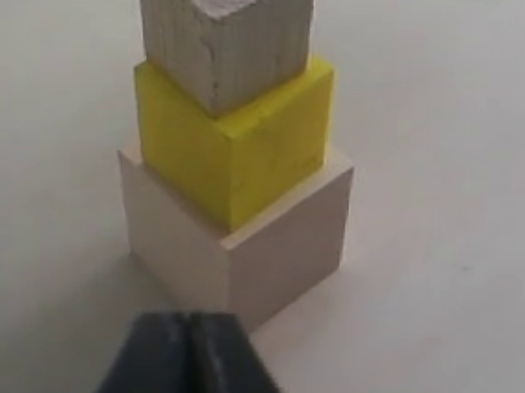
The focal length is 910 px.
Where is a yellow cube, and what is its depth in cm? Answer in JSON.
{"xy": [232, 162], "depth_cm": 36.2}
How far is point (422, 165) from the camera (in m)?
0.53
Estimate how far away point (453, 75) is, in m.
0.58
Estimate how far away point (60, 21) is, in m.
0.64
